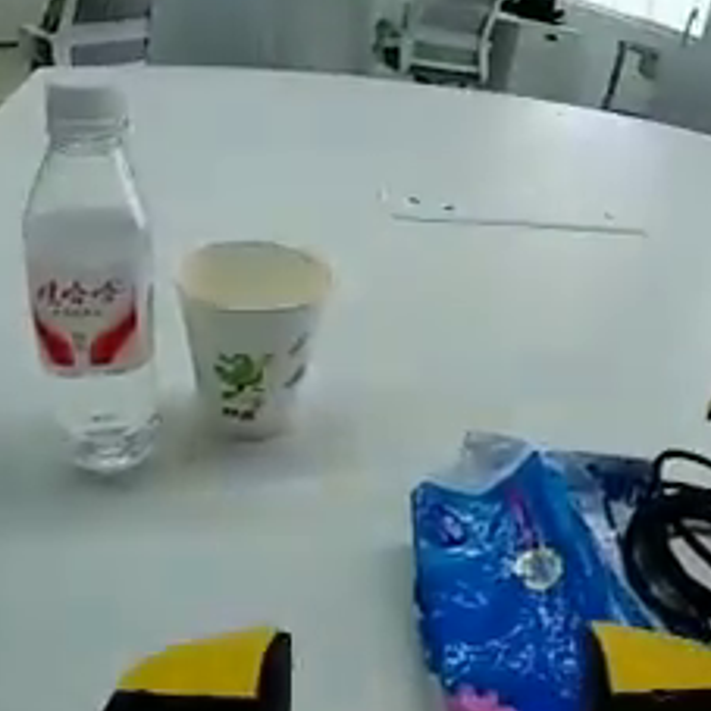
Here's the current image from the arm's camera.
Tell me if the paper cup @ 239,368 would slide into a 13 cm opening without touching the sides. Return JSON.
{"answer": true}
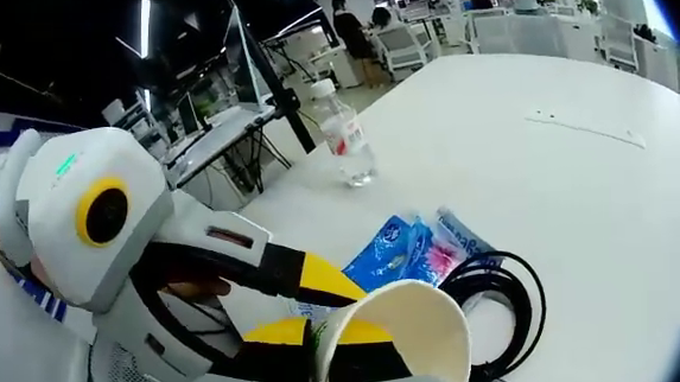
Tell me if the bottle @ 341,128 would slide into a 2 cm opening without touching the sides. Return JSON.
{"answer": false}
